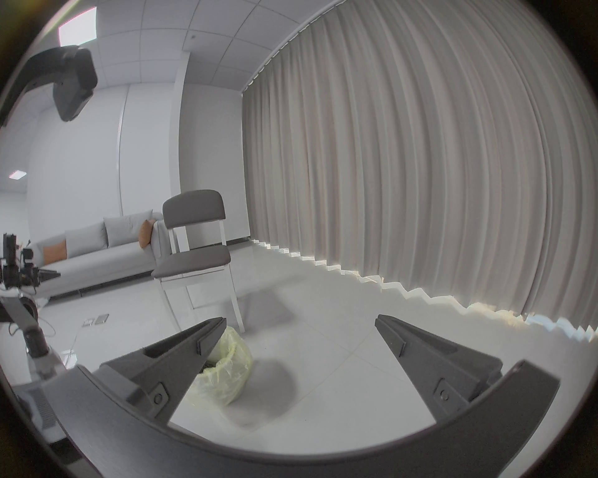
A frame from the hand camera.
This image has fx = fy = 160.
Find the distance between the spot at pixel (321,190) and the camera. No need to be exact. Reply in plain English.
From the viewpoint of this photo, the spot at pixel (321,190) is 153 cm away.
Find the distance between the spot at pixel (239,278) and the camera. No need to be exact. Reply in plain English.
From the viewpoint of this photo, the spot at pixel (239,278) is 147 cm away.
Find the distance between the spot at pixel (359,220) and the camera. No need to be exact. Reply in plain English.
From the viewpoint of this photo, the spot at pixel (359,220) is 123 cm away.
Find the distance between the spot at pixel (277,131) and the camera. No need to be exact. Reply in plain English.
From the viewpoint of this photo, the spot at pixel (277,131) is 182 cm away.
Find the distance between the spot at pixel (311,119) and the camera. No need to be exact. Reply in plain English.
From the viewpoint of this photo, the spot at pixel (311,119) is 139 cm away.
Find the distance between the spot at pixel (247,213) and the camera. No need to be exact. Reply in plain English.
From the viewpoint of this photo, the spot at pixel (247,213) is 285 cm away.
